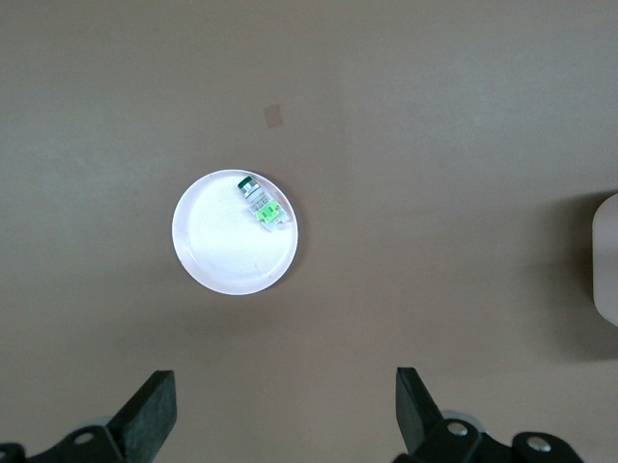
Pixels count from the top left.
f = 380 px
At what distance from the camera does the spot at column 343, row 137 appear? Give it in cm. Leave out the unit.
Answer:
53.3
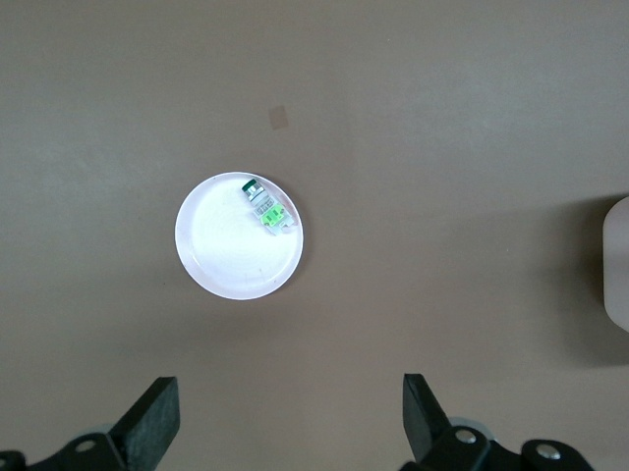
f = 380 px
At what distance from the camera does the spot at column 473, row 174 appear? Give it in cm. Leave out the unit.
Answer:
53.3
